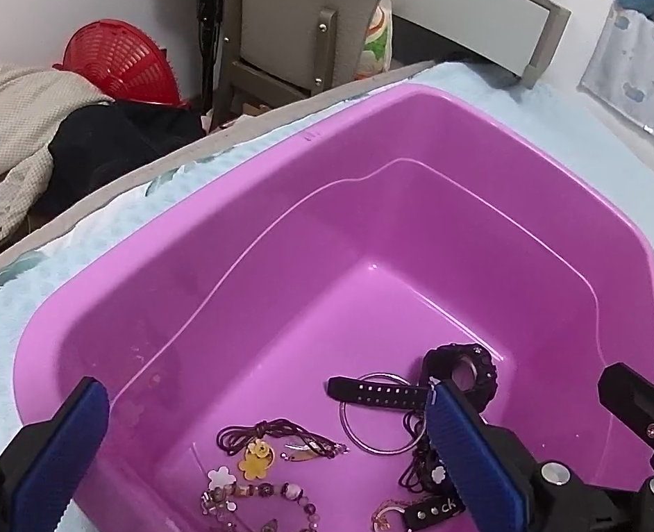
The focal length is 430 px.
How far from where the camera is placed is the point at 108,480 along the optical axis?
3.65 inches

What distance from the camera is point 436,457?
11.69 inches

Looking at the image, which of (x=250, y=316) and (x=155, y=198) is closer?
(x=250, y=316)

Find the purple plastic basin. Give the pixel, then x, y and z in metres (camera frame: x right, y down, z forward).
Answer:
(142, 330), at (-0.076, 0.027, 0.164)

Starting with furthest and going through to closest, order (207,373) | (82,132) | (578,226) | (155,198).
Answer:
1. (82,132)
2. (155,198)
3. (578,226)
4. (207,373)

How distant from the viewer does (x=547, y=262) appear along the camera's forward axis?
1.118ft

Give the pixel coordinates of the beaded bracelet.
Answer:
[260,517]

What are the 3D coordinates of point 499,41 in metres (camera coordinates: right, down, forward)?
(0.414, -0.508, 0.828)

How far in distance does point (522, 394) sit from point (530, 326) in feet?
0.213

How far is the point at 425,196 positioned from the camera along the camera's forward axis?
14.72 inches

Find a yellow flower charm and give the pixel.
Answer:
(257, 451)

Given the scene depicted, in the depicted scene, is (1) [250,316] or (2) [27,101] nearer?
(1) [250,316]

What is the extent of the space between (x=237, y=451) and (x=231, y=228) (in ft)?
0.568

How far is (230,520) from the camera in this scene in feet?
0.810

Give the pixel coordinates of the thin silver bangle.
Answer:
(373, 417)

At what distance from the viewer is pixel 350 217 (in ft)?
1.110

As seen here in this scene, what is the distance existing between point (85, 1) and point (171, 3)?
0.987 feet

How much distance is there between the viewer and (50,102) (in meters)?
0.645

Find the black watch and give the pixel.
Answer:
(459, 375)

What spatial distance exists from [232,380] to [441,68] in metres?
0.865

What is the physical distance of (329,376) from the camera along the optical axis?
34.0 cm

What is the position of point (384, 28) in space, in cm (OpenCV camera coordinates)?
(13.8, -50.8, 81.5)
